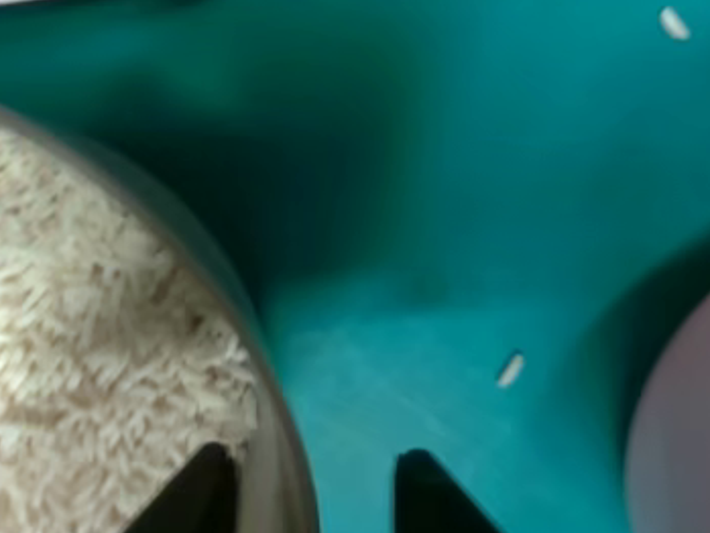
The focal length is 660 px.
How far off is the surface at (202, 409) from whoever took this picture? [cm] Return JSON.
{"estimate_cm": 11.5}
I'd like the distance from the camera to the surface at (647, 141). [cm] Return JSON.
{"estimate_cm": 11.3}
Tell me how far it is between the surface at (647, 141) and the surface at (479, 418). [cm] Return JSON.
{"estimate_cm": 5.9}
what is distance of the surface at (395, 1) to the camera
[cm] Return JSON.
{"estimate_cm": 10.5}
